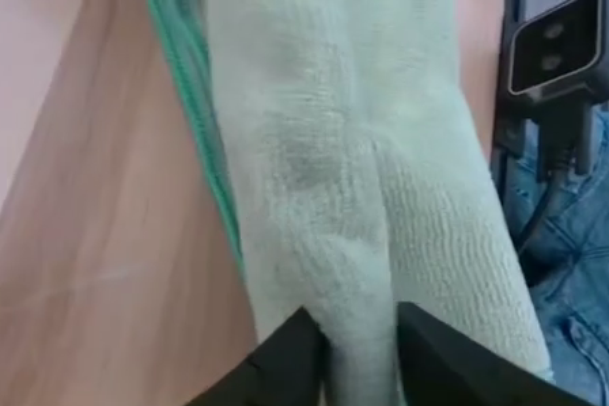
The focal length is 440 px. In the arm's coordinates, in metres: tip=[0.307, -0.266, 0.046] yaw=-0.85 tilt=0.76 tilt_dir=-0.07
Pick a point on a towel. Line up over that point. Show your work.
Towel: at (358, 231)
Where the gripper would land: (360, 325)
Gap right in the image ≈ -0.006 m
Gap up in the image ≈ 0.022 m
Image right, in the arm's axes = (cos(yaw), sin(yaw)) = (cos(-0.85), sin(-0.85)) = (0.660, -0.751)
Image up, in the arm's axes = (-sin(yaw), cos(yaw)) = (0.751, 0.660)
Move = gap right · image right + gap up · image up = -0.006 · (0.660, -0.751) + 0.022 · (0.751, 0.660) = (0.013, 0.019) m
Goal = tip + move = (0.307, -0.266) + (0.013, 0.019) = (0.320, -0.247) m
Length of the move = √(0.013² + 0.019²) = 0.023 m
Lined up to begin with (within 0.02 m)? 0.023 ≥ 0.02, so no
